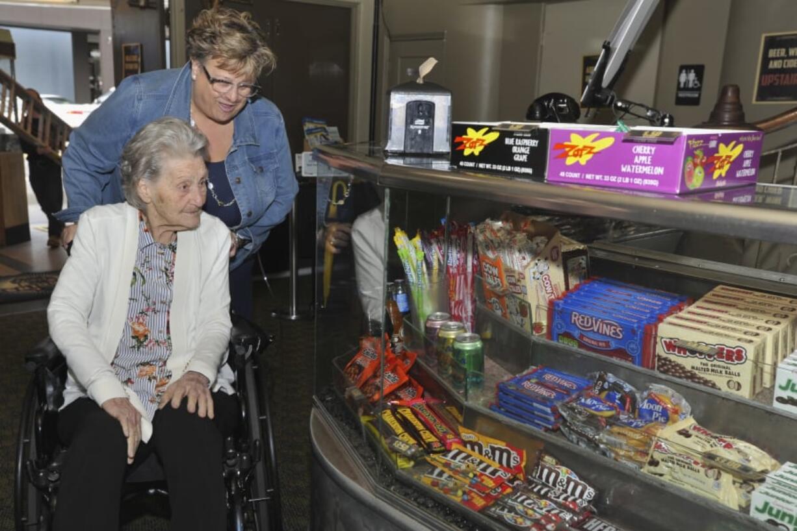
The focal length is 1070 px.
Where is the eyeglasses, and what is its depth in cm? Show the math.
Pixel: (229, 84)
Edges: (203, 71), (257, 92)
Span in the image = √((257 − 203)² + (92 − 71)²) = 58 px
Physical span ≈ 14.4 cm
Depth = focal length × physical span ÷ span in the image = 1070 × 14.4 ÷ 58 = 265.7 cm
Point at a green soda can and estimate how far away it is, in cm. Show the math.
Pixel: (468, 362)
Edges: (466, 389), (469, 333)
Span in the image = √((469 − 466)² + (389 − 333)²) = 56 px
Physical span ≈ 11.4 cm
Depth = focal length × physical span ÷ span in the image = 1070 × 11.4 ÷ 56 = 217.8 cm
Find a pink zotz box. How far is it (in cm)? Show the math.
Pixel: (653, 158)
Edges: (548, 156), (757, 159)
Span in the image = √((757 − 548)² + (159 − 156)²) = 209 px
Physical span ≈ 35.3 cm
Depth = focal length × physical span ÷ span in the image = 1070 × 35.3 ÷ 209 = 180.7 cm
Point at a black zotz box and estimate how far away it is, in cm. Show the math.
Pixel: (500, 148)
Edges: (452, 143), (547, 153)
Span in the image = √((547 − 452)² + (153 − 143)²) = 96 px
Physical span ≈ 18.0 cm
Depth = focal length × physical span ÷ span in the image = 1070 × 18.0 ÷ 96 = 200.6 cm
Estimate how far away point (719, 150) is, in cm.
181.2
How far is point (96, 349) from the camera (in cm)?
244.9
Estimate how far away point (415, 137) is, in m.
2.293
